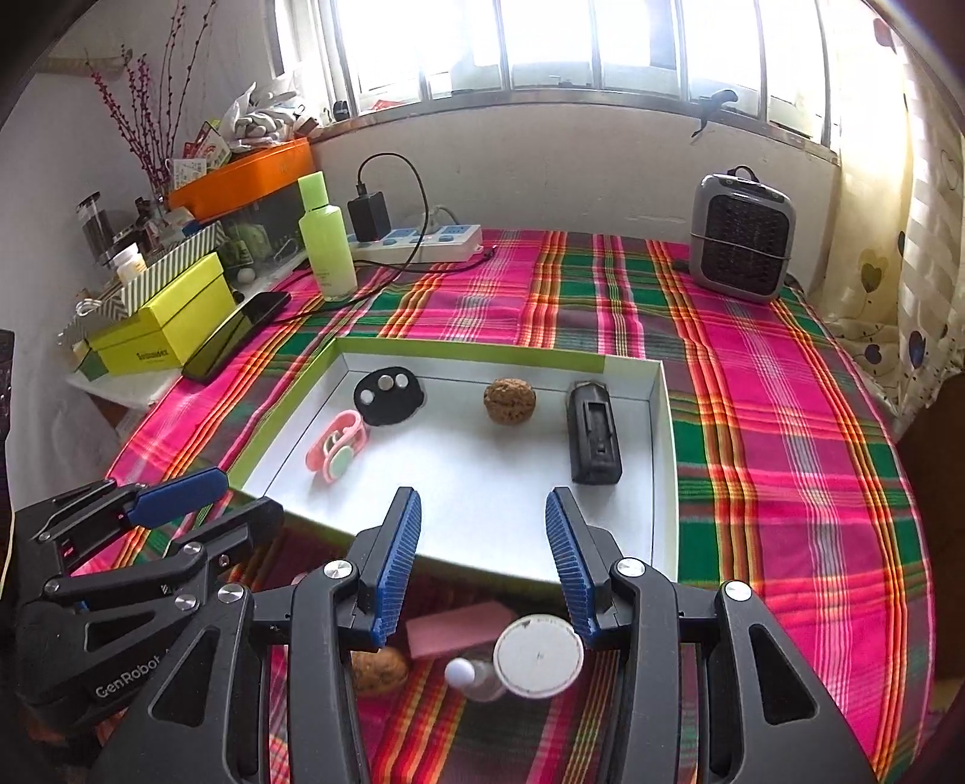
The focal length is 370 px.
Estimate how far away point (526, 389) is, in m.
0.221
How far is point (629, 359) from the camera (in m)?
0.218
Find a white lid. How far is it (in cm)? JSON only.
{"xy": [537, 657], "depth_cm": 11.4}
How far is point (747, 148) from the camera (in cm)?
35.3
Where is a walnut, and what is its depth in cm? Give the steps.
Location: (507, 398)
Edge pixels: (484, 401), (535, 401)
Apparent size = 535 - 484 = 51 px
Real size ≈ 3.1 cm
Distance from the camera = focal length · real size / apparent size = 370 · 3.1 / 51 = 22.5 cm
